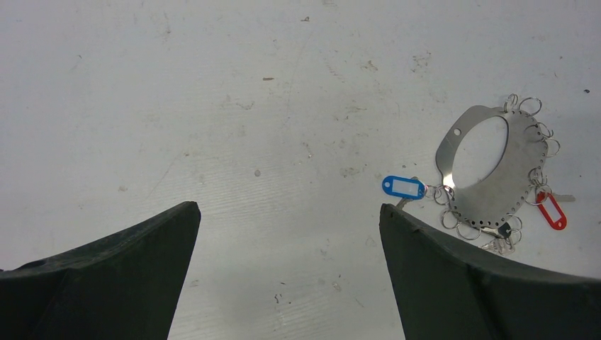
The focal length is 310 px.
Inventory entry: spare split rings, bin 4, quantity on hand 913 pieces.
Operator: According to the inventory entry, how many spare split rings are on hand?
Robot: The entry lists 913 pieces on hand.
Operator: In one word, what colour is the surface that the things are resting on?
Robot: White
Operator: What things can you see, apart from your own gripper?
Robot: A curved metal band, wire rings, coloured tags, and keys.
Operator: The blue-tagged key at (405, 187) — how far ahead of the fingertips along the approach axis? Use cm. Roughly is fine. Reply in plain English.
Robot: Projected onto the approach axis, the distance from the fingertips to the blue-tagged key at (405, 187) comes to 13 cm.
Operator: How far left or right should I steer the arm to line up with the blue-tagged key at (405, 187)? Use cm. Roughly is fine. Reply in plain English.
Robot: The side offset from the fingertips to the blue-tagged key at (405, 187) works out to 12 cm to the right.
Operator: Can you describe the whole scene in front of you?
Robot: I'm looking down at a worn, whitish surface covered in small scuffs and marks, with my two dark gripper fingers at the lower edge of the view. Toward the right there is a curved grey metal band with small wire rings around its edge. Tags in blue and red, along with what look like keys, hang from or lie beside some of the rings.
